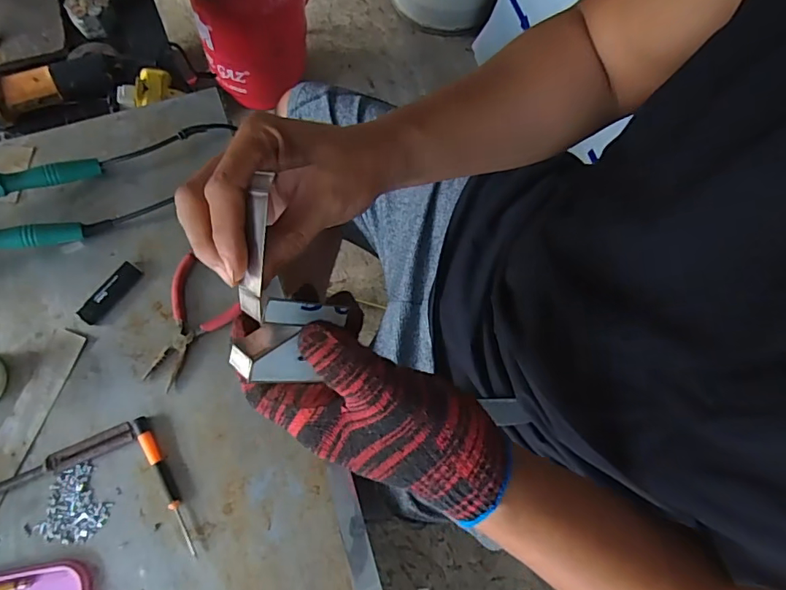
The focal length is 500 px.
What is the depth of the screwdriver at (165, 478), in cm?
49.0
